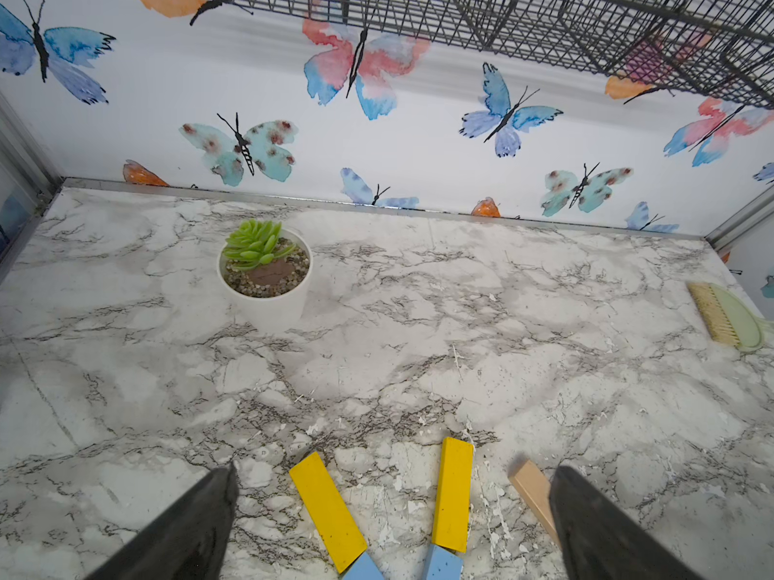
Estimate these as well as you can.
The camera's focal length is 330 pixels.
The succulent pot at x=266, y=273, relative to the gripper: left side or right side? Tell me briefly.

Left, judging by the image.

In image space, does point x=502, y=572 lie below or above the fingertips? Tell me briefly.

Point x=502, y=572 appears below the fingertips in the photo.

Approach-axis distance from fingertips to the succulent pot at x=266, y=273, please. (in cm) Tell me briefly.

23.5 centimetres ahead.

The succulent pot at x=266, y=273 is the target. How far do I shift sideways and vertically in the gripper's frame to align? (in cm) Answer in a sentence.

Shift 11.8 centimetres left and 3.9 centimetres down.

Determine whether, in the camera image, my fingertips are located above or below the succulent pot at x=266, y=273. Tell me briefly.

In the camera image, the fingertips are below the succulent pot at x=266, y=273.

